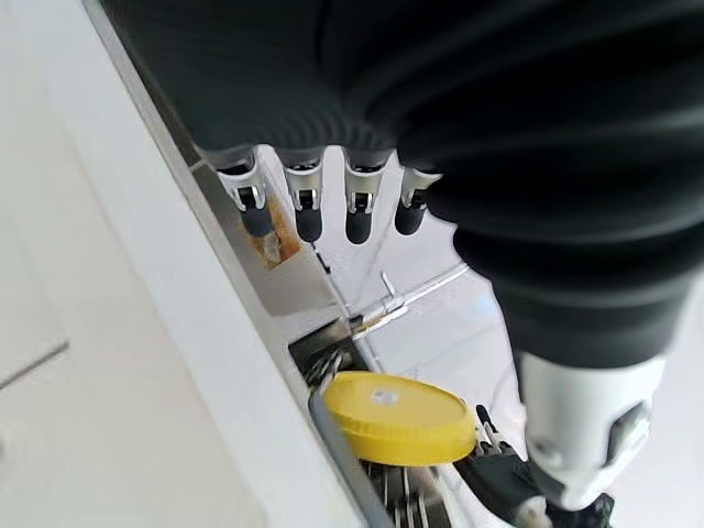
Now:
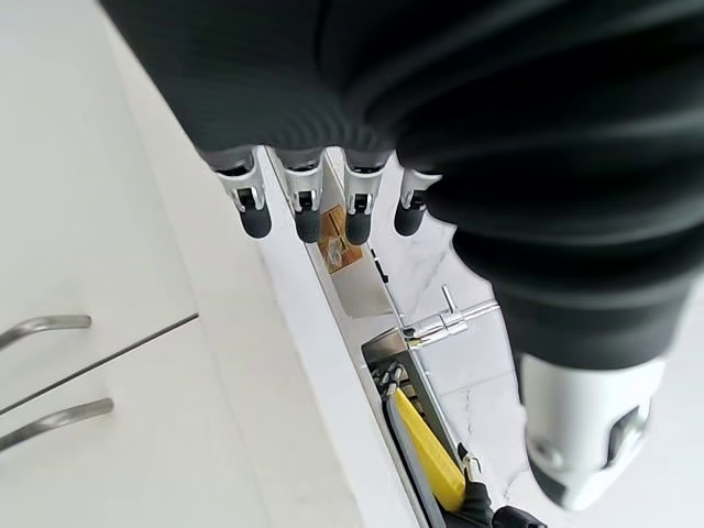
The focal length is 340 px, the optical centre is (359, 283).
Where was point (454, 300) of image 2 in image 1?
[394, 285]
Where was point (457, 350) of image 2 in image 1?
[401, 334]
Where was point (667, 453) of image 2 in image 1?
hidden
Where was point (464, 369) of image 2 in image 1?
[410, 351]
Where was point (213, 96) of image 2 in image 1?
on the gripper
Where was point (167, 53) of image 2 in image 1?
on the gripper
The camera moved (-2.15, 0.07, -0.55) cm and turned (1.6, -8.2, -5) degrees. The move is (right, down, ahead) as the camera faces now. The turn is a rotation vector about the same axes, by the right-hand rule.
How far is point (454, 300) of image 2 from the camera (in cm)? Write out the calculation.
Match in image 1: (394, 285)
Lens distortion: small
Corrected for the turn = (394, 285) rotated by (-1.6, 8.2, 5) degrees = (444, 300)
Disparity in x = 444 - 454 = -10 px
Pixels from centre = 444 - 359 = 85 px
Depth = (focal length * move right - pixels from centre * move ahead) / disparity = (340 * (-2.15) - 85 * (-0.55)) / (-10) = (-731 - (-46.75)) / (-10) = -684.25 / (-10) = 68.4 cm
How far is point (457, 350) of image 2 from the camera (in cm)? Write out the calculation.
Match in image 1: (401, 334)
Lens distortion: small
Corrected for the turn = (401, 334) rotated by (-1.6, 8.2, 5) degrees = (447, 351)
Disparity in x = 447 - 457 = -10 px
Pixels from centre = 447 - 359 = 88 px
Depth = (focal length * move right - pixels from centre * move ahead) / disparity = (340 * (-2.15) - 88 * (-0.55)) / (-10) = (-731 - (-48.4)) / (-10) = -682.6 / (-10) = 68.3 cm
